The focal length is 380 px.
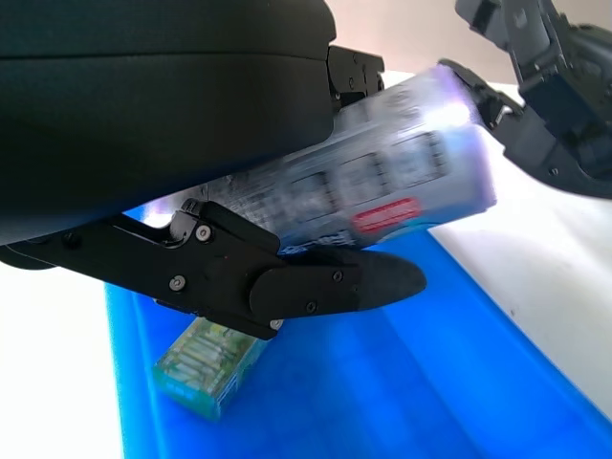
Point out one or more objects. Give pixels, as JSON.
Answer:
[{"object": "green box", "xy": [206, 363]}]

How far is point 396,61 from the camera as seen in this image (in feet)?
2.31
